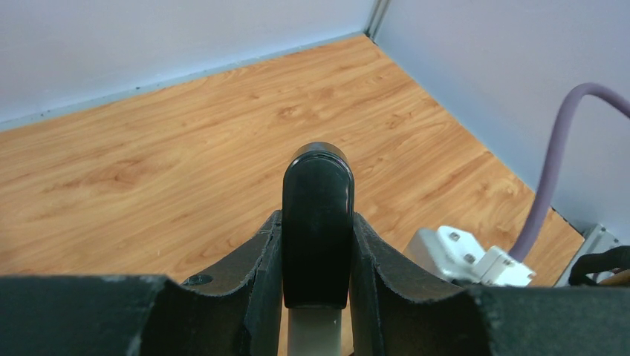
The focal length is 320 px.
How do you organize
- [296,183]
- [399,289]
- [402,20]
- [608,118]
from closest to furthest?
[399,289], [296,183], [608,118], [402,20]

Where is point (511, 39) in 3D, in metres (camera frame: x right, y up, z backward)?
(0.394, 0.292, -0.656)

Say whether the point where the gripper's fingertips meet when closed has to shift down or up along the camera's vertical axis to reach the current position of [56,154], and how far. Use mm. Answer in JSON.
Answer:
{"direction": "up", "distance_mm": 57}

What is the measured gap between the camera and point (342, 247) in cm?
12.2

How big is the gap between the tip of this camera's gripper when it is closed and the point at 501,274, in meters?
0.092

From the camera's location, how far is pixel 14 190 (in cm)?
43.8

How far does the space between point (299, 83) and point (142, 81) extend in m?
0.306

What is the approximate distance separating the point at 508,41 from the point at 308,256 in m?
0.741

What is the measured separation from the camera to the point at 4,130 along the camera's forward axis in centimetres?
48.1

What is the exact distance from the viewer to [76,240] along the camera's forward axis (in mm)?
422

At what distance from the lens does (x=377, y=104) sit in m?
0.721

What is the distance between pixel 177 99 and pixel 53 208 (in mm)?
265

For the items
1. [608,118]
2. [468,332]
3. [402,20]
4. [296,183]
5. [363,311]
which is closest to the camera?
[468,332]

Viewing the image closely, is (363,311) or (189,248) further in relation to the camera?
(189,248)

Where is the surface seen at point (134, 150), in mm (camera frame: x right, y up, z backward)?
(-302, 49, -515)

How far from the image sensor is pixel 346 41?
83.3 cm

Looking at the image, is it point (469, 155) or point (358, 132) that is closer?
point (358, 132)

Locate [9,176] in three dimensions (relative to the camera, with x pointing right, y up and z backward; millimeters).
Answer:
(-438, 6, -446)

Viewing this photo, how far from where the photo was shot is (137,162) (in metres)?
0.505

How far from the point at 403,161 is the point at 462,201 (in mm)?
137

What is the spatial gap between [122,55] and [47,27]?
105mm

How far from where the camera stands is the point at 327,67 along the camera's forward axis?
0.753 m

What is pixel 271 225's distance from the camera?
0.121 meters

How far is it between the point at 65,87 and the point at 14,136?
0.346ft

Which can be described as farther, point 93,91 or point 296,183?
point 93,91

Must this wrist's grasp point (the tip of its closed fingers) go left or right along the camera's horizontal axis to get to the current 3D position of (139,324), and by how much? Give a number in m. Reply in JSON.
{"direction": "left", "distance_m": 0.016}

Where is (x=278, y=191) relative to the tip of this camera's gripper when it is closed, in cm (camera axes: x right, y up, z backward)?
(-6.8, -0.1, -38.9)
